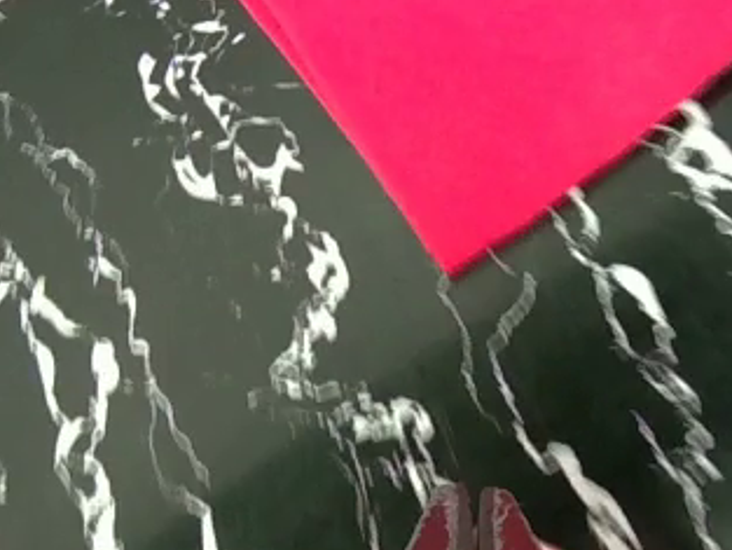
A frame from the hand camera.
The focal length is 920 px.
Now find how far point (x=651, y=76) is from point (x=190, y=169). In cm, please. 20
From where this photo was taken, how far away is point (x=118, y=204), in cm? 42
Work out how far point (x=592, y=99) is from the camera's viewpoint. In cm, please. 35
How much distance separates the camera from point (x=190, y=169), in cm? 42
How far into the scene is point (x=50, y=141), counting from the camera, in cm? 44
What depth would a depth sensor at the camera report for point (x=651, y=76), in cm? 35
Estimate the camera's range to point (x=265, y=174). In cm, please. 40
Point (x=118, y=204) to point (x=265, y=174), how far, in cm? 7
